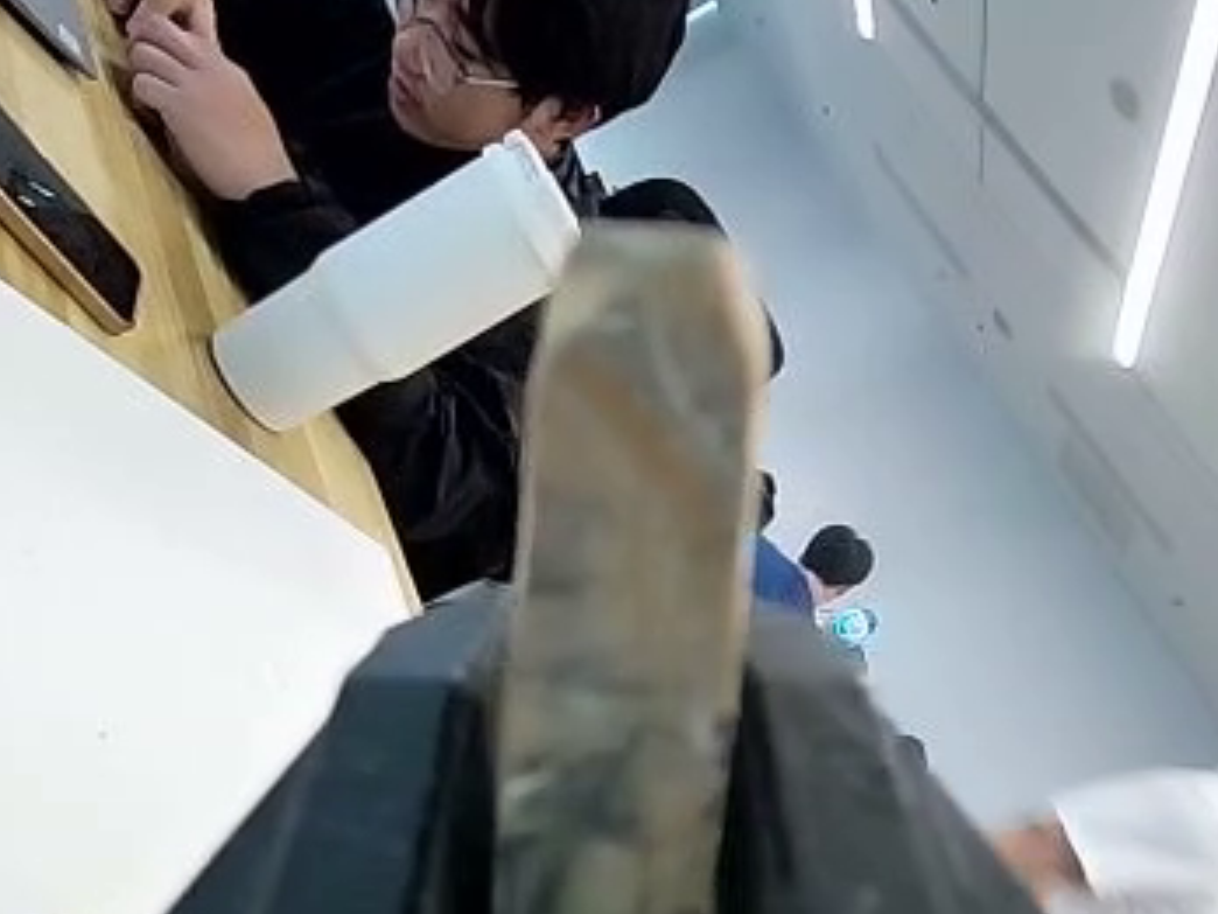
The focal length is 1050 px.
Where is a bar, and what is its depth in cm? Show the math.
Location: (617, 653)
Edges: (494, 742), (727, 766)
Span in the image = sqrt((727 - 494)^2 + (766 - 742)^2) = 234 px
Physical span ≈ 1.4 cm
Depth = focal length * physical span / span in the image = 1050 * 1.4 / 234 = 6.3 cm
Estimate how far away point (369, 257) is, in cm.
58.4
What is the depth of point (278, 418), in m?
0.624
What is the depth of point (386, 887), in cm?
5.9
